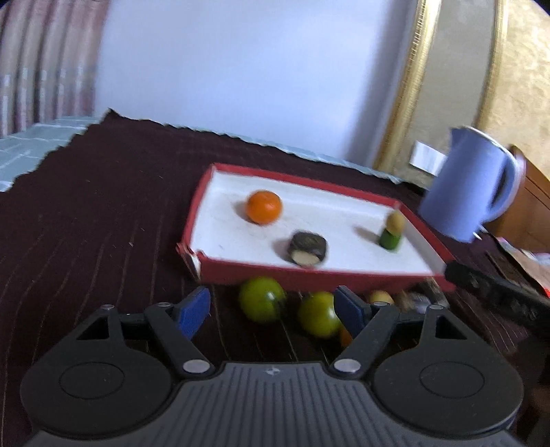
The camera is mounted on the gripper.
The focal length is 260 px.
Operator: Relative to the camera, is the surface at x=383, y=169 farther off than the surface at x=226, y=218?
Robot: Yes
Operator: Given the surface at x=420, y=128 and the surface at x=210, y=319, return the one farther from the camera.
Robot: The surface at x=420, y=128
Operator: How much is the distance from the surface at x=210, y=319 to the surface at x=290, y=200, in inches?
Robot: 9.2 in
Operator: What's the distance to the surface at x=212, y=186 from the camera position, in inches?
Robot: 12.9 in
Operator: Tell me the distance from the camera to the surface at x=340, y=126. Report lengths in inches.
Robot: 34.6 in
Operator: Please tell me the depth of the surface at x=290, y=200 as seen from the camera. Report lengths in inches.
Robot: 14.5 in
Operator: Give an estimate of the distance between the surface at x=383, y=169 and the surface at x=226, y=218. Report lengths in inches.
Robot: 28.4 in
